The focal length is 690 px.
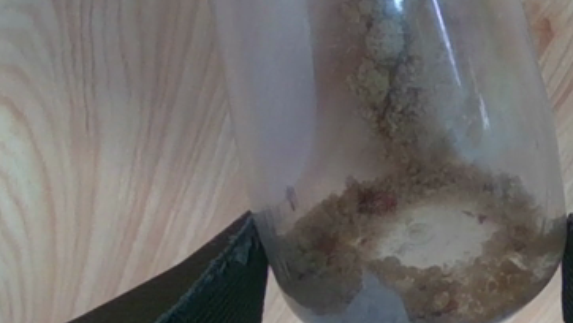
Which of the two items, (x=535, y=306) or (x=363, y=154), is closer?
(x=363, y=154)

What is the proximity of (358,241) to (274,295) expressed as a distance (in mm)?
82

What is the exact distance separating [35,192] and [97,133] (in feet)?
0.089

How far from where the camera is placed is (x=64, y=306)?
0.713 ft

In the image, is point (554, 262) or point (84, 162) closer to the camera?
point (554, 262)

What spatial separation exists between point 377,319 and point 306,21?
0.057m

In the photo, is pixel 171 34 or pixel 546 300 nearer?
pixel 171 34

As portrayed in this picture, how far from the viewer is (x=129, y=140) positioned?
0.605ft

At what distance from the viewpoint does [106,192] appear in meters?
0.194

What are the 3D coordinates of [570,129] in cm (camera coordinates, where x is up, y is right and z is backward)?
(0.8, 7.1, -16.1)

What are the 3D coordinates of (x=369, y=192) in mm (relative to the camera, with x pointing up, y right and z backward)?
(-6, 15, -124)

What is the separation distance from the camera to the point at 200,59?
0.169 meters

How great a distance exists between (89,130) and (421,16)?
100mm

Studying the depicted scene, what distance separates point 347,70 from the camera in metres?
0.120

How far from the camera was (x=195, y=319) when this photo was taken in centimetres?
10.0

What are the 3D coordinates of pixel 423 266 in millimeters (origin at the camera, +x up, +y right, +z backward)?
(-20, 26, -126)

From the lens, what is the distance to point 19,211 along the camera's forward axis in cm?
20.2

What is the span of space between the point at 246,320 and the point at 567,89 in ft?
0.302

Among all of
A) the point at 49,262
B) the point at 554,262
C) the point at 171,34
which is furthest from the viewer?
the point at 49,262

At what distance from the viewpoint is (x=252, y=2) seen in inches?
4.81

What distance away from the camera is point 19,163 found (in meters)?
0.193

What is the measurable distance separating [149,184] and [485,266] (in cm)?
9.7

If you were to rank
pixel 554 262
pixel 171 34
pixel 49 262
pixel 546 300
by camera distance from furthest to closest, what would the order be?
1. pixel 49 262
2. pixel 546 300
3. pixel 171 34
4. pixel 554 262
